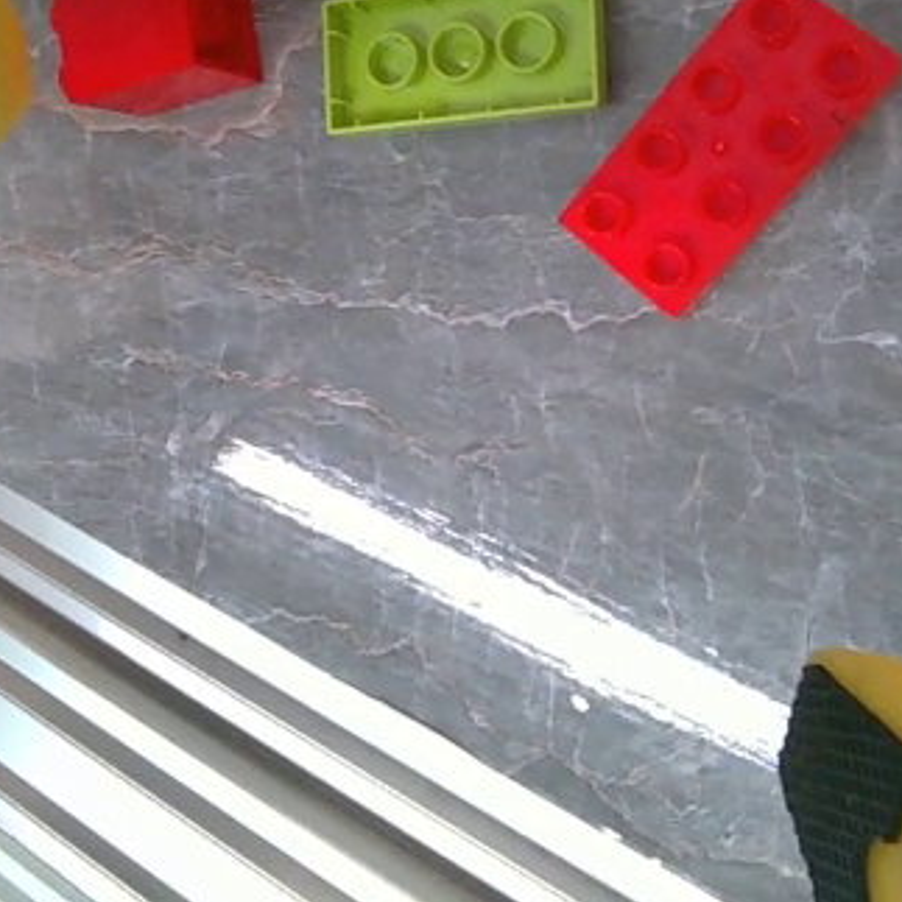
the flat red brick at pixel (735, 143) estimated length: 6.3 centimeters
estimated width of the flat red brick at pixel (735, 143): 3.2 centimeters
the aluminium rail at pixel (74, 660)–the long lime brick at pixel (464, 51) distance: 20.3 centimeters
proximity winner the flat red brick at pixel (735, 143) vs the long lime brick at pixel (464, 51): The flat red brick
